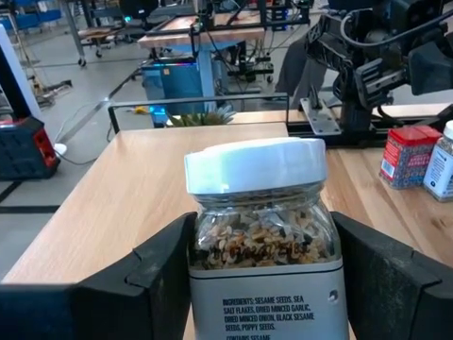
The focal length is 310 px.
Q1. Does a band rising from the image's bottom edge touch the white-lidded spice jar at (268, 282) before it touches the white lid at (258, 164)?
A1. Yes.

Q2. If y increases upward from the bottom of the image, is the y of the white lid minus the y of the white-lidded spice jar negative or positive?
A2. Positive.

